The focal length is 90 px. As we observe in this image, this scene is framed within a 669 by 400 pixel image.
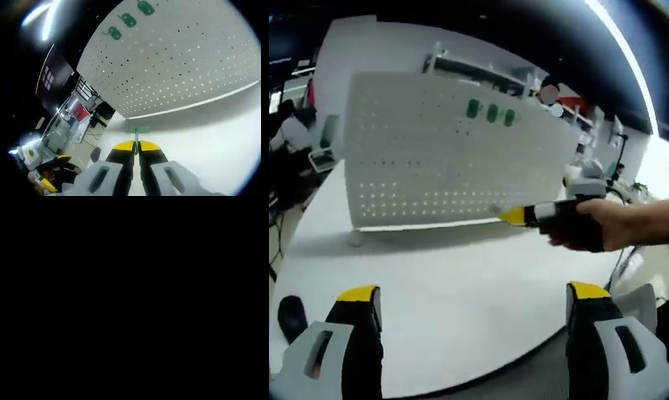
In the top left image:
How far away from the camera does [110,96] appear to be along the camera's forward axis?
0.36m

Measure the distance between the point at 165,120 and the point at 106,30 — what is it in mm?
340

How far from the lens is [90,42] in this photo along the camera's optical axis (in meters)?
0.20

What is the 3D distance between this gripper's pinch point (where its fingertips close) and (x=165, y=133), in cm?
15.9

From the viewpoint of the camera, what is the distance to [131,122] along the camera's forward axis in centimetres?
42.6

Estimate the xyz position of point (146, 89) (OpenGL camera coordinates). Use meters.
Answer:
(0.034, 0.033, -0.270)

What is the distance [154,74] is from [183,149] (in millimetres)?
217

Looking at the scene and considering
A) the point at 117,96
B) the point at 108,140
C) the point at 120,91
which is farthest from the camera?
the point at 108,140

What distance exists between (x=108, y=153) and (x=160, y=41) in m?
0.48

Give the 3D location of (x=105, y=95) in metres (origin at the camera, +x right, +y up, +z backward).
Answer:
(-0.132, 0.023, -0.365)

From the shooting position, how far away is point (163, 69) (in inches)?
8.03

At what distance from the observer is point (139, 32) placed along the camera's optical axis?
15.1 centimetres

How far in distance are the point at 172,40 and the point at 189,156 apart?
0.897 ft

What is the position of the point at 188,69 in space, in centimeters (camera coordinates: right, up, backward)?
(13.0, 7.5, -17.5)

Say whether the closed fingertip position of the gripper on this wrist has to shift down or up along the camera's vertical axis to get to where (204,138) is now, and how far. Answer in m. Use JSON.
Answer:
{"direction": "down", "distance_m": 0.041}

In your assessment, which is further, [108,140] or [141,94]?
[108,140]

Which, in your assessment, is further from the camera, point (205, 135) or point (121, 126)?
point (121, 126)

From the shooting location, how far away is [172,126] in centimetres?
25.4

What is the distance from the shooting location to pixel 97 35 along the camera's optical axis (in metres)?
0.18

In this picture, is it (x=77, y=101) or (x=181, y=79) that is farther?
(x=77, y=101)

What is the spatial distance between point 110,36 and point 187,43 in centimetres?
18.7

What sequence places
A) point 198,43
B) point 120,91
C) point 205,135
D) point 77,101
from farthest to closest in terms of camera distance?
1. point 77,101
2. point 120,91
3. point 205,135
4. point 198,43

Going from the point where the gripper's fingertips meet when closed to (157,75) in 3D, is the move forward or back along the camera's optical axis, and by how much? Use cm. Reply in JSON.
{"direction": "forward", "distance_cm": 9.4}

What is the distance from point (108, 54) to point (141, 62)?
10.2cm

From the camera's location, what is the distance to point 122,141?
0.36 m

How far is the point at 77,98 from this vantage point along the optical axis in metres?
0.56

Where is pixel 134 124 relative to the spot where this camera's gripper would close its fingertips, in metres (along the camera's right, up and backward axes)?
(-0.017, -0.060, -0.267)
